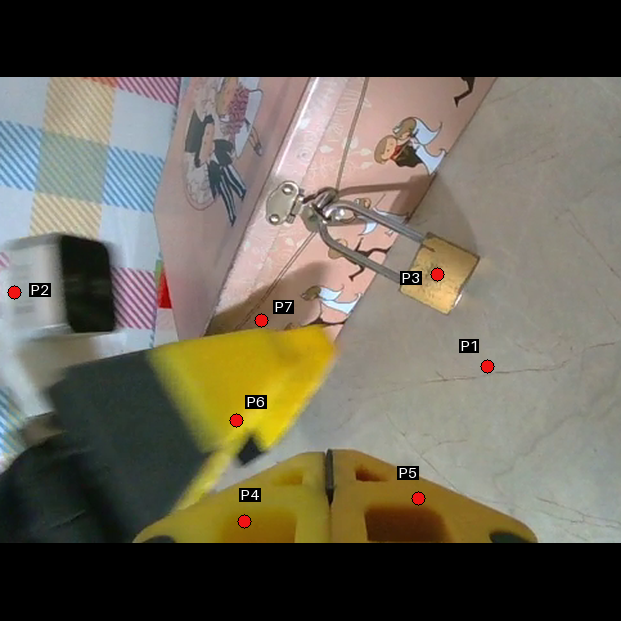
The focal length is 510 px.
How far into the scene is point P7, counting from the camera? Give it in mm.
Around 277 mm
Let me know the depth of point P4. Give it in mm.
Around 74 mm
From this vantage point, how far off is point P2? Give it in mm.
Around 205 mm
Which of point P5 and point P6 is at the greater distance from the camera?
Point P6
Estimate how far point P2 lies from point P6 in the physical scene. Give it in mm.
Around 120 mm
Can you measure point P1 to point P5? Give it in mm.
Around 155 mm
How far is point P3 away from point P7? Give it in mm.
Around 102 mm
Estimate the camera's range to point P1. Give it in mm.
Around 215 mm
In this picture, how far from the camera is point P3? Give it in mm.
Around 219 mm
